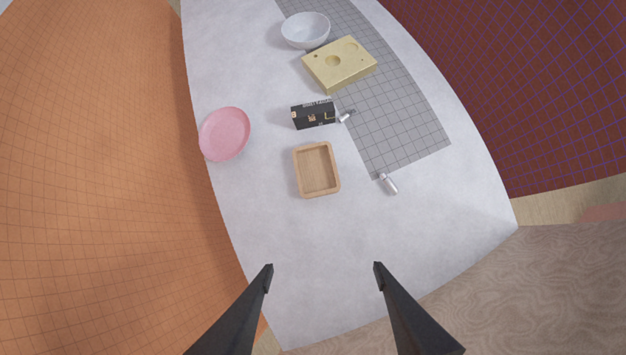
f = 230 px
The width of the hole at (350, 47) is 36mm.
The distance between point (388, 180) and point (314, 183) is 145mm.
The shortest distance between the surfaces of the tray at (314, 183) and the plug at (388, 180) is 79mm.
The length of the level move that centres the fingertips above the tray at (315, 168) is 139mm.
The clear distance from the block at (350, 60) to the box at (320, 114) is 40mm.
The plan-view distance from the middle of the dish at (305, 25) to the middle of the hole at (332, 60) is 129mm.
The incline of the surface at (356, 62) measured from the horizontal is 0 degrees.
